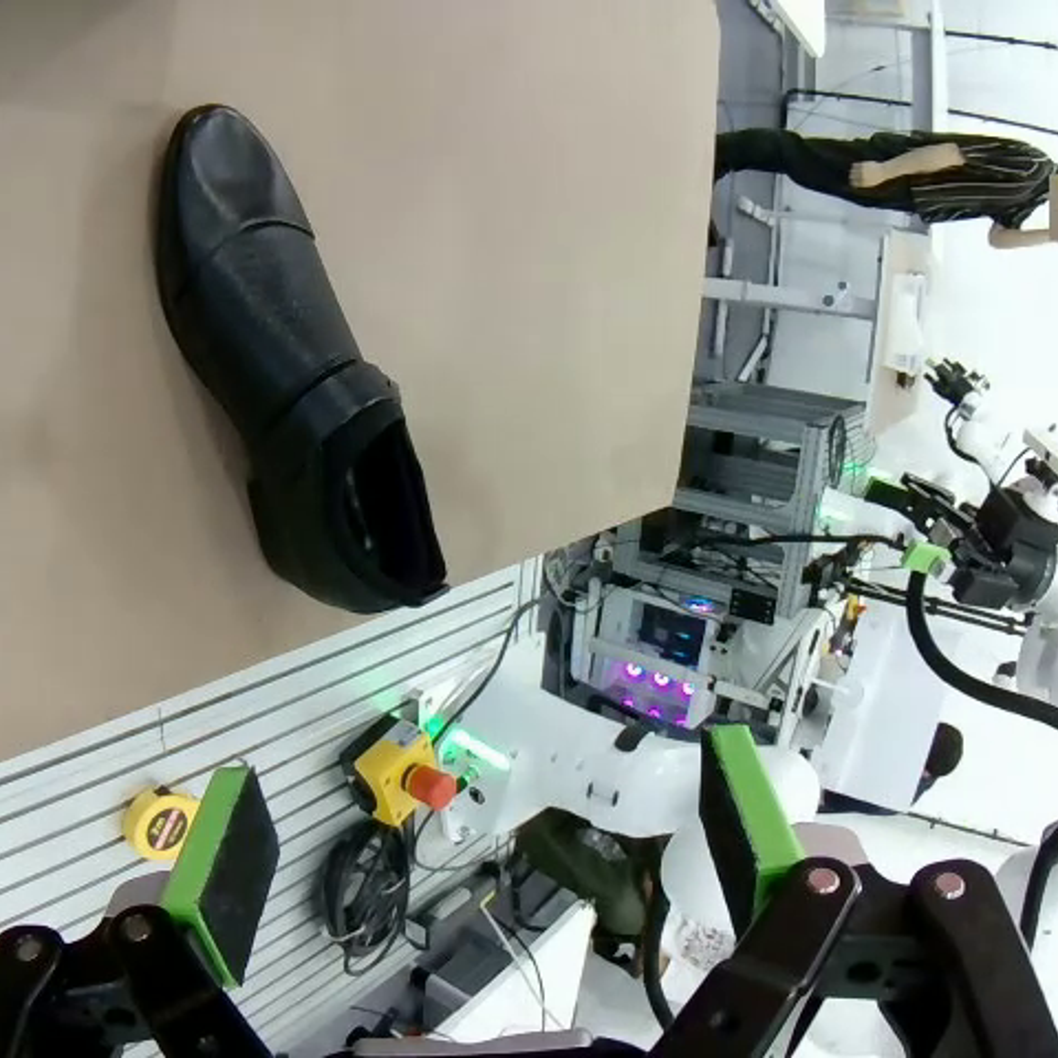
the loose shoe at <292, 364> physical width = 7.5 cm
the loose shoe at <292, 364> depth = 35.3 cm
